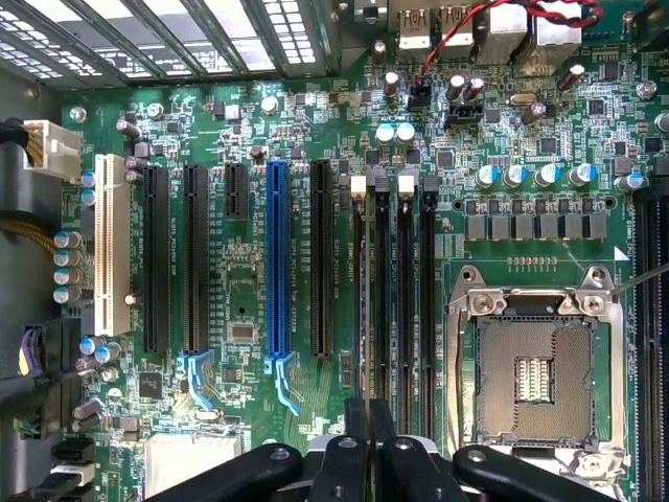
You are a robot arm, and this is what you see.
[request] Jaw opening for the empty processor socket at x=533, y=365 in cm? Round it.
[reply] 5 cm
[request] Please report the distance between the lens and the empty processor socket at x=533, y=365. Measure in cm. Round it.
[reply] 18 cm
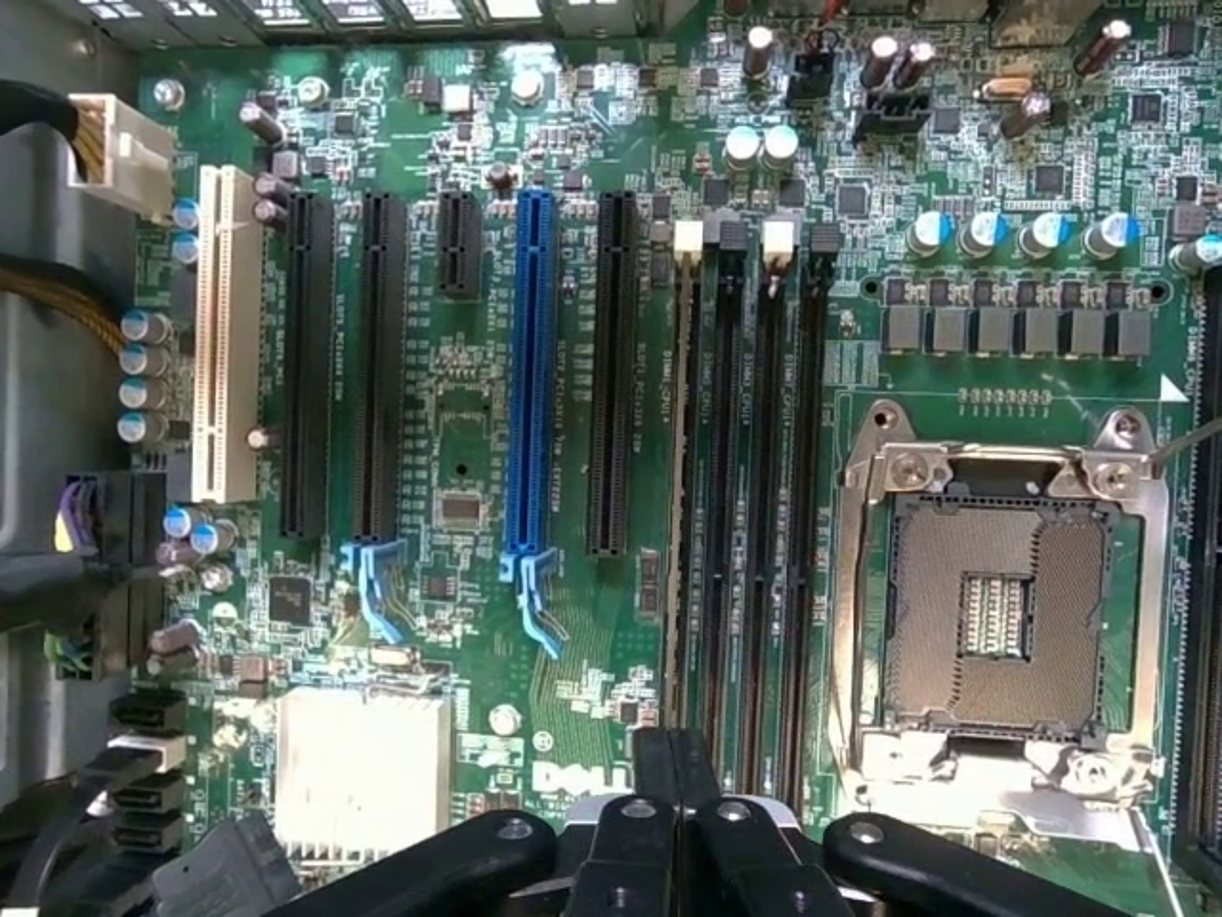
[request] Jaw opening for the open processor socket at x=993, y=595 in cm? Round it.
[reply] 8 cm
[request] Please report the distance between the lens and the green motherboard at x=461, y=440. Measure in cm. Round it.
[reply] 20 cm
